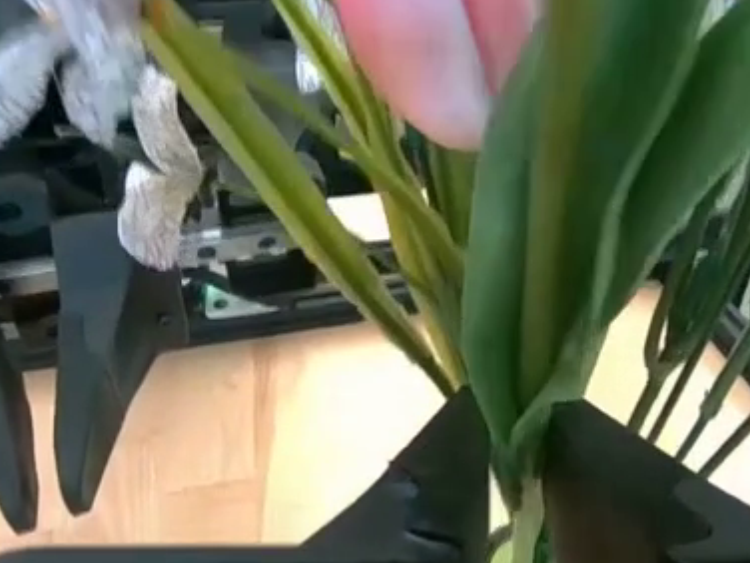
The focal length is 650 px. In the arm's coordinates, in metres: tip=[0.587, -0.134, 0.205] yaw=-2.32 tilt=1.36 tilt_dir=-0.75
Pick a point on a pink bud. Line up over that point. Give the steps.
Pink bud: at (435, 26)
Going straight down, the gripper lands at: (518, 409)
Error right in the image: about -0.013 m
Error up in the image: about 0.020 m
Image right, in the arm's axes = (cos(yaw), sin(yaw)) = (cos(-2.32), sin(-2.32)) = (-0.681, -0.732)
Image up, in the arm's axes = (-sin(yaw), cos(yaw)) = (0.732, -0.681)
Move = error right * image right + error up * image up = -0.013 * (-0.681, -0.732) + 0.020 * (0.732, -0.681) = (0.023, -0.004) m
New position = tip + move = (0.587, -0.134) + (0.023, -0.004) = (0.610, -0.138) m
Distance to move = sqrt(0.023^2 + (-0.004)^2) = 0.023 m
Lined up already (within 0.02 m)? 0.023 >= 0.02, so no
